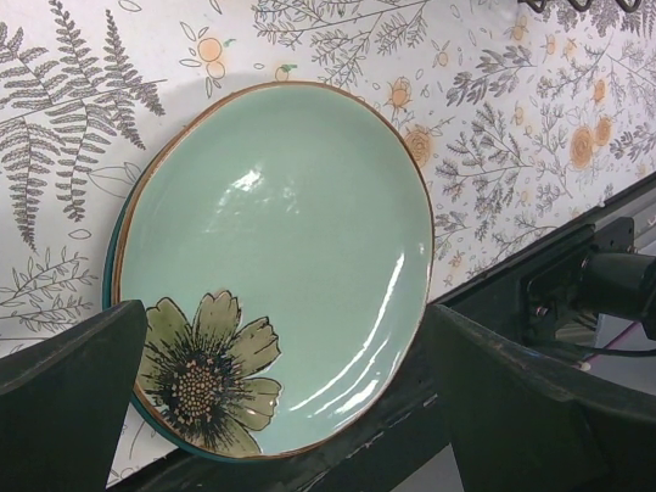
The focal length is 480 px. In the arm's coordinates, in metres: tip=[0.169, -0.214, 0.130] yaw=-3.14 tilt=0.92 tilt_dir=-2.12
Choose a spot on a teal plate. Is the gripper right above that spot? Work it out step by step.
Teal plate: pixel (270, 244)
Where the gripper would land: (171, 273)
Error right in the picture ≈ 0.058 m
Error up in the picture ≈ 0.011 m
Picture right, in the arm's axes = (cos(yaw), sin(yaw)) = (cos(-3.14), sin(-3.14)) = (-1.000, -0.002)
Picture up, in the arm's axes = (-sin(yaw), cos(yaw)) = (0.002, -1.000)
Move = error right × picture right + error up × picture up = 0.058 × (-1.000, -0.002) + 0.011 × (0.002, -1.000) = (-0.058, -0.011) m
Goal = tip + move = (0.169, -0.214) + (-0.058, -0.011) = (0.111, -0.225) m
Length of the move = √((-0.058)² + (-0.011)²) = 0.059 m
Lined up (within 0.02 m)? 0.059 ≥ 0.02, so no
